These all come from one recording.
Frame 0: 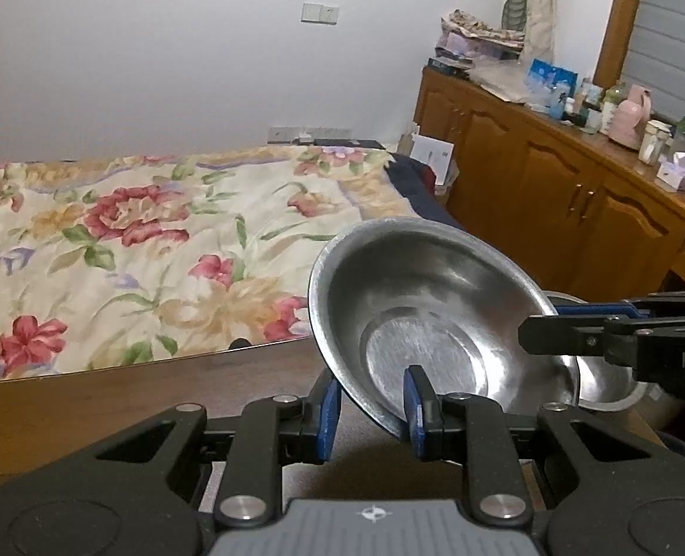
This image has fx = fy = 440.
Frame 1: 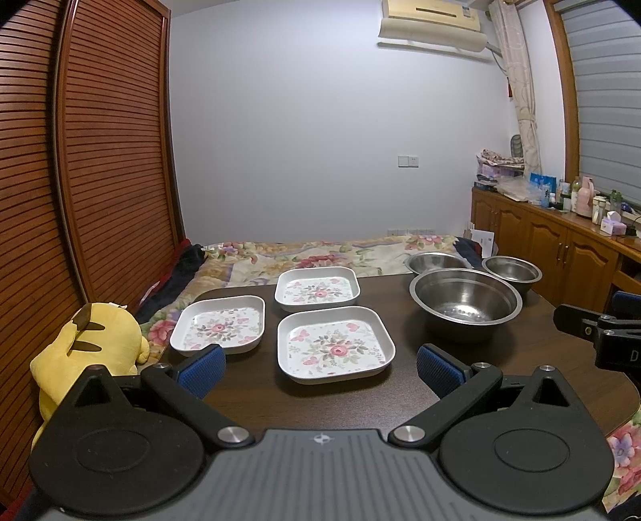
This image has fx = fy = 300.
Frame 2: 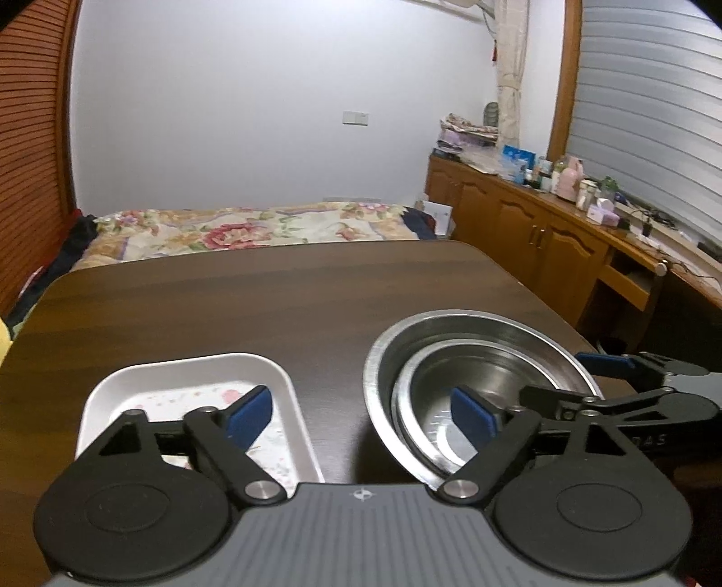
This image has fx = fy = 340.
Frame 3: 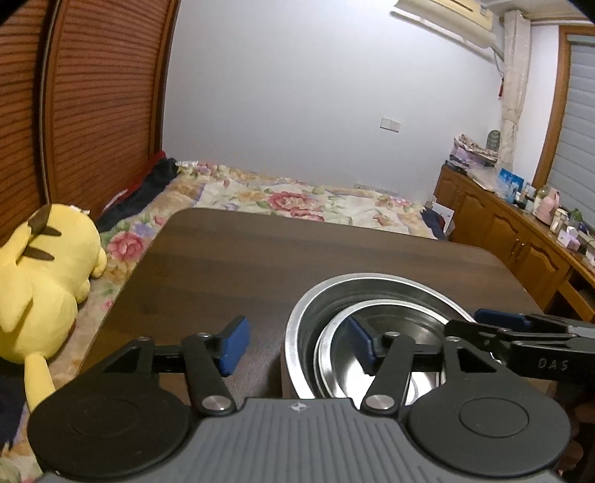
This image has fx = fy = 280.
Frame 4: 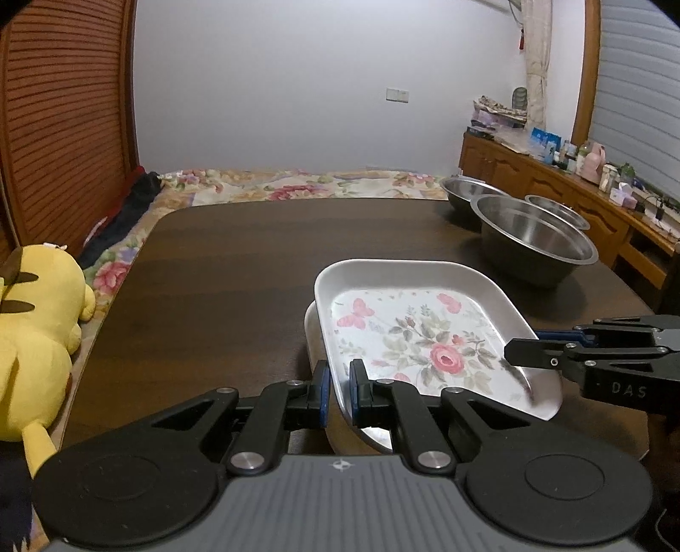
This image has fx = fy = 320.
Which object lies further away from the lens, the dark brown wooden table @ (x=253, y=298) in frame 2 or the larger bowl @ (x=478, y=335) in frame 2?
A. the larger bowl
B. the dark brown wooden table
B.
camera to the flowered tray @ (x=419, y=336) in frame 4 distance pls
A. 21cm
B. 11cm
A.
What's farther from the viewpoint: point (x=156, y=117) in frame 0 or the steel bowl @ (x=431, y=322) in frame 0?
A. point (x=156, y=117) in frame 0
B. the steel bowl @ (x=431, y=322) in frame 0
A.
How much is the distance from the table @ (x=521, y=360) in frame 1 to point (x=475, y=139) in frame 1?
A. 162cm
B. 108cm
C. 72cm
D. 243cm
D.
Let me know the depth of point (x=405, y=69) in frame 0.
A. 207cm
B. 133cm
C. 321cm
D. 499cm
A.
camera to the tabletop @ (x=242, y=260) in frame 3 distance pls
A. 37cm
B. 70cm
A.
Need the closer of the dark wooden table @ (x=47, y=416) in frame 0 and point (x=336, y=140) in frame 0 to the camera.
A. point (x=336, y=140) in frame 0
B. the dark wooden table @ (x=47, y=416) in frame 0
B.
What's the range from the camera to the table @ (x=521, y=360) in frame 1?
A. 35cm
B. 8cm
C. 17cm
A.
